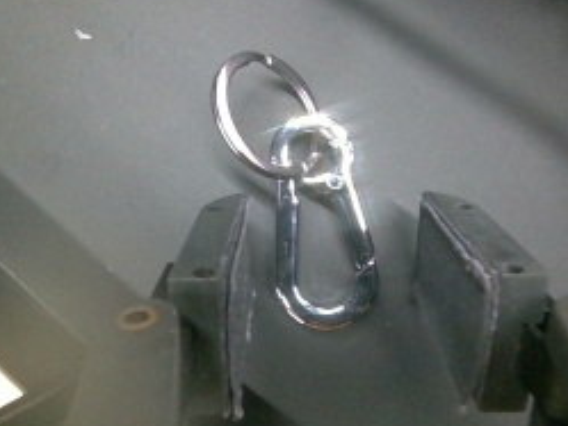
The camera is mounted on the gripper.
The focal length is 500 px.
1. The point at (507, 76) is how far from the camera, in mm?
The point at (507, 76) sits about 121 mm away.
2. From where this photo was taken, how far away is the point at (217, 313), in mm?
I'd estimate 71 mm.
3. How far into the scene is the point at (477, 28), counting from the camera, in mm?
123 mm.
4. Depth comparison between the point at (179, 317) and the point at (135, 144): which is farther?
The point at (135, 144).
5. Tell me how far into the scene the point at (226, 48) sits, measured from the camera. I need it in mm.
Around 125 mm.
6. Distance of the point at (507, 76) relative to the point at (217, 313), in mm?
95 mm or so.
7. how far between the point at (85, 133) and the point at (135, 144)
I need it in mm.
My estimate is 13 mm.
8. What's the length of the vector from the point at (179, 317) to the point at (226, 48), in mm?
Roughly 78 mm.
